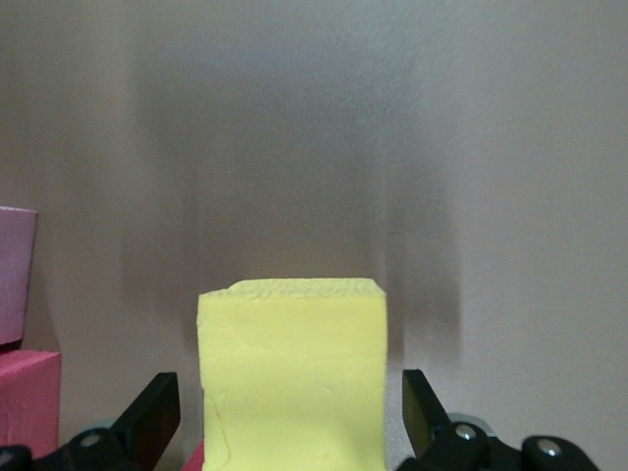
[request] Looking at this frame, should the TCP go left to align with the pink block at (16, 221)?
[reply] yes
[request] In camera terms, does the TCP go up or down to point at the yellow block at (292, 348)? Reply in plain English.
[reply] Up.
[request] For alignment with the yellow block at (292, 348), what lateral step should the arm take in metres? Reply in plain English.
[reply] For the yellow block at (292, 348): 0.003 m to the right.
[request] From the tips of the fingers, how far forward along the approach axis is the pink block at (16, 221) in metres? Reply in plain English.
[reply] The pink block at (16, 221): 0.021 m.
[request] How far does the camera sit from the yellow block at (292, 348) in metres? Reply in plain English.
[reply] It's about 0.114 m away.
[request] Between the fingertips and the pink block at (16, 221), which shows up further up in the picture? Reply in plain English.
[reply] In the picture, the pink block at (16, 221) appears further up.
